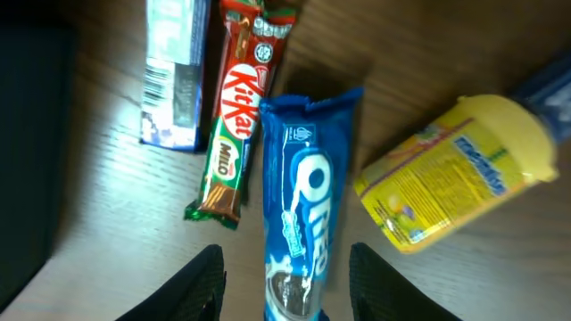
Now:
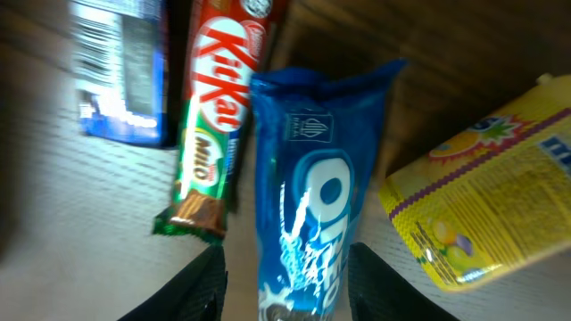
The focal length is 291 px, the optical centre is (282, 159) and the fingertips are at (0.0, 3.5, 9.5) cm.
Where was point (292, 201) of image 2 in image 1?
[290, 186]
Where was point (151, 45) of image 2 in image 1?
[193, 82]
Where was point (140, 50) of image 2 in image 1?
[186, 85]
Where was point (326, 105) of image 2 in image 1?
[310, 118]
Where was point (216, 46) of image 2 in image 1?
[236, 82]
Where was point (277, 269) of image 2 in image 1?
[279, 242]
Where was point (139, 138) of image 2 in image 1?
[179, 145]
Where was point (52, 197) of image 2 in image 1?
[106, 194]
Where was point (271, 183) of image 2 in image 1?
[274, 174]
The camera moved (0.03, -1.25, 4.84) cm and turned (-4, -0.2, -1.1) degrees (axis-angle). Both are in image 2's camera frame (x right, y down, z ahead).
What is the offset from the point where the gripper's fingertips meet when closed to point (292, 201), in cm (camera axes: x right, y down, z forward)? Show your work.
Match in image 1: (290, 186)
Lens distortion: small
Corrected for the turn = (290, 186) rotated by (4, 0.2, 1.1) degrees = (291, 166)
Disparity in y = 166 − 201 = -35 px
Pixels from centre = 166 − 159 = 7 px
Depth = (focal length × move down − pixels from centre × move ahead) ÷ disparity = (291 × (-1.25) − 7 × 4.84) ÷ (-35) = (-363.75 − 33.88) ÷ (-35) = -397.63 ÷ (-35) = 11.4 cm
Right of the camera = (x − centre x) × depth ÷ focal length = (292 − 282) × 11.4 ÷ 291 = 0.4 cm
Down from the camera = (y − centre y) × depth ÷ focal length = (201 − 159) × 11.4 ÷ 291 = 1.6 cm
Offset = (right, down, depth) − fingertips = (0.4, 1.6, 11.4) − (0.0, 3.5, 9.5) = (0.4, -1.9, 1.9) cm
Between the fingers? no
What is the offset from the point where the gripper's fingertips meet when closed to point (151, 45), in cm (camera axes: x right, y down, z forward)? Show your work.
Match in image 1: (193, 82)
Lens distortion: small
Corrected for the turn = (193, 82) rotated by (4, 0.2, 1.1) degrees = (194, 58)
Disparity in x = 194 − 151 = 43 px
Pixels from centre = 194 − 282 = -88 px
Depth = (focal length × move right − pixels from centre × move ahead) ÷ disparity = (291 × 0.03 − (-88) × 4.84) ÷ 43 = (8.73 − (-425.92)) ÷ 43 = 434.65 ÷ 43 = 10.1 cm
Right of the camera = (x − centre x) × depth ÷ focal length = (151 − 282) × 10.1 ÷ 291 = -4.5 cm
Down from the camera = (y − centre y) × depth ÷ focal length = (45 − 159) × 10.1 ÷ 291 = -4.0 cm
Offset = (right, down, depth) − fingertips = (-4.5, -4.0, 10.1) − (0.0, 3.5, 9.5) = (-4.5, -7.5, 0.6) cm
Between the fingers? no
